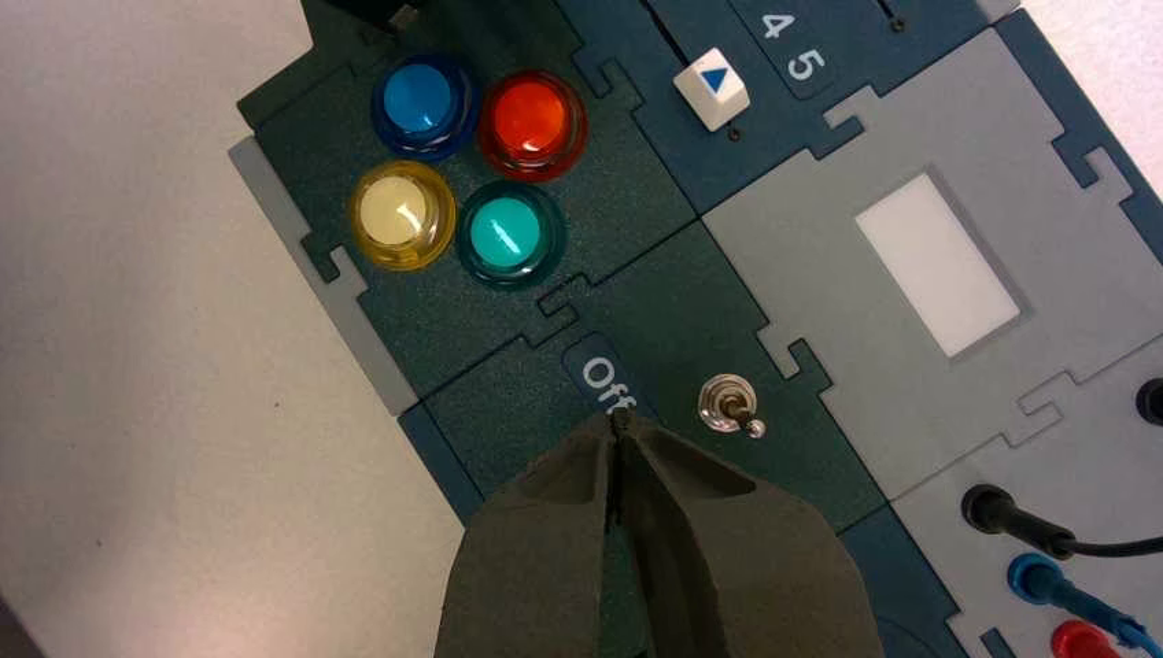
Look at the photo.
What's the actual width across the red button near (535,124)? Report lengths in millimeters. 30 millimeters.
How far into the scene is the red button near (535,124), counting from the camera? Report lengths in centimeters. 16.4 centimeters.
